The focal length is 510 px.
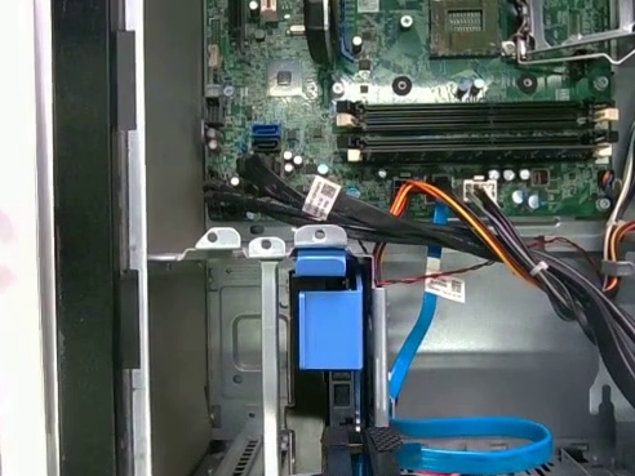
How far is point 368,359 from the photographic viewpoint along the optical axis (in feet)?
0.593

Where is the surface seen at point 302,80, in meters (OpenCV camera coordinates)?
(-0.009, -0.096, 0.315)

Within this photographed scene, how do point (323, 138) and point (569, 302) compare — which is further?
point (323, 138)

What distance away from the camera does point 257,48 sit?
0.317 metres

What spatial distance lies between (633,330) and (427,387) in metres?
0.134

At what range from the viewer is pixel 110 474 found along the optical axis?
6.18 inches

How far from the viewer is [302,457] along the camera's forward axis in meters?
0.175

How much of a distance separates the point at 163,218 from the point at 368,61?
16.2cm

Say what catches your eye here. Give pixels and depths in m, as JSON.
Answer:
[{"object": "disk", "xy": [331, 327], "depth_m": 0.170}]

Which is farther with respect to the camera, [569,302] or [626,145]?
[626,145]

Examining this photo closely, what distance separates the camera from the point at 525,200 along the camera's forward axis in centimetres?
30.4

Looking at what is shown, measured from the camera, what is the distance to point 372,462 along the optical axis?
132 mm

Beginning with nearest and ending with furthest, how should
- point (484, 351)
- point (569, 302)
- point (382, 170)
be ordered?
1. point (569, 302)
2. point (382, 170)
3. point (484, 351)

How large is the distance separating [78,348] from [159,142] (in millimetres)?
108

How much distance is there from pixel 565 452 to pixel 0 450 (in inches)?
14.56

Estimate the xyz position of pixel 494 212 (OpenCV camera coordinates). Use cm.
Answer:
(9.1, -1.3, 26.2)

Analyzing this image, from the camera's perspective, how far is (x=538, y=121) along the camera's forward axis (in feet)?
0.980

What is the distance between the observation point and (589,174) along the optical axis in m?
0.304
